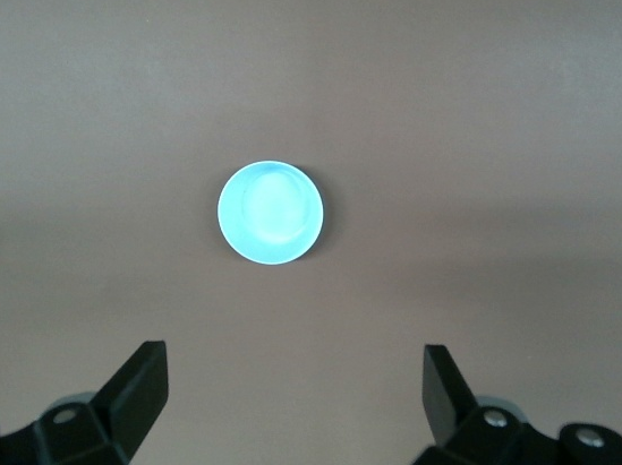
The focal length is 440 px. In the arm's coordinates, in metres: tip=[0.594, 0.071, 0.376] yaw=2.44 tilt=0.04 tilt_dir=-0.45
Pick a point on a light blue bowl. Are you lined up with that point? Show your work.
Light blue bowl: at (271, 204)
Spot straight below the gripper: (327, 205)
Gap right in the image ~ -0.069 m
Gap up in the image ~ 0.002 m
Image right, in the arm's axes = (cos(yaw), sin(yaw)) = (cos(2.44), sin(2.44)) = (-0.764, 0.645)
Image up, in the arm's axes = (-sin(yaw), cos(yaw)) = (-0.645, -0.764)
Move = gap right * image right + gap up * image up = -0.069 * (-0.764, 0.645) + 0.002 * (-0.645, -0.764) = (0.051, -0.046) m
Target = tip + move = (0.594, 0.071) + (0.051, -0.046) = (0.645, 0.025) m
Length of the move = sqrt(0.051**2 + (-0.046)**2) = 0.069 m
Lined up (within 0.02 m)? 0.069 >= 0.02, so no
